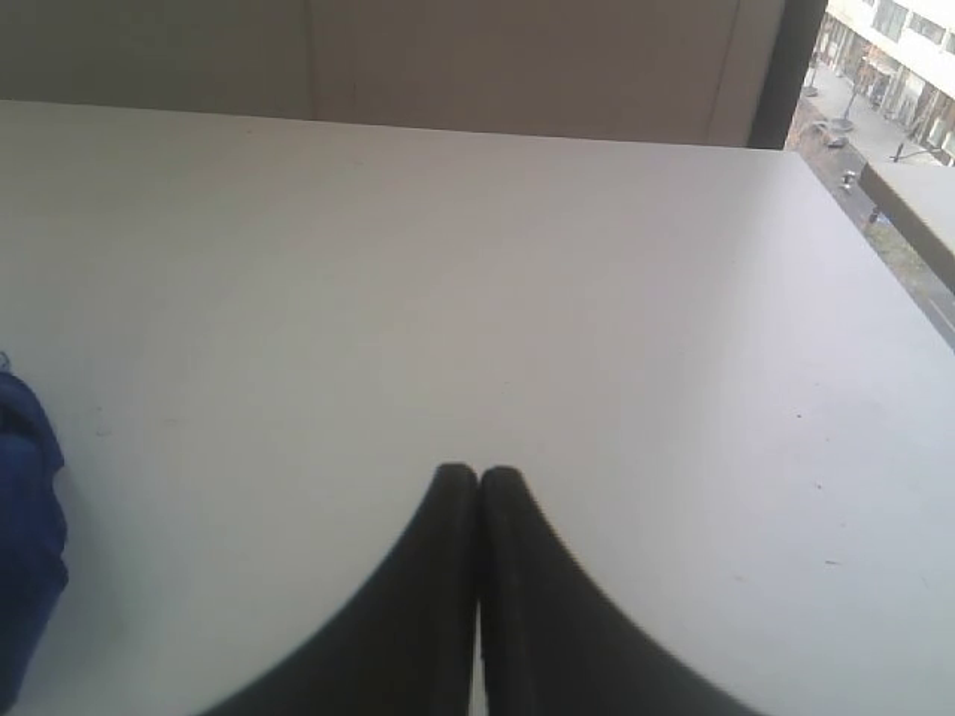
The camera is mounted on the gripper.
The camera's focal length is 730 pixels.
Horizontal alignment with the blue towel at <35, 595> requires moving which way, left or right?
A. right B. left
B

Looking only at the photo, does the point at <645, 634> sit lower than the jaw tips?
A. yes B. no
A

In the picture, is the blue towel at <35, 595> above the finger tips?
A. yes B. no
B

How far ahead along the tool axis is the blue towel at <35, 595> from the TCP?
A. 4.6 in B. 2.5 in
A

